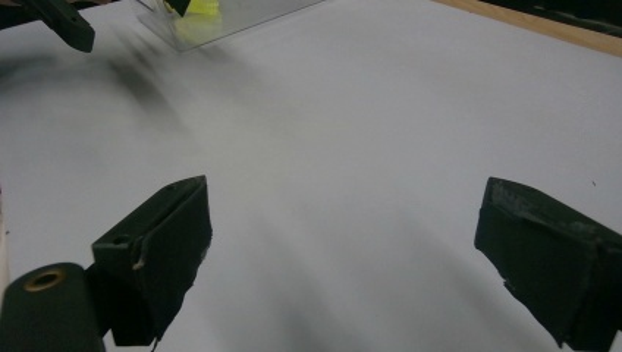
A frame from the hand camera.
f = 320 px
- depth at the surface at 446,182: 21 cm
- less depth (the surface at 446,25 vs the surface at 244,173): the surface at 244,173
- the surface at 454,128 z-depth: 25 cm
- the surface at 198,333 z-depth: 15 cm
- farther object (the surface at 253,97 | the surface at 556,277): the surface at 253,97
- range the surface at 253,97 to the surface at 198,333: 20 cm
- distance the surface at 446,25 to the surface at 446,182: 24 cm
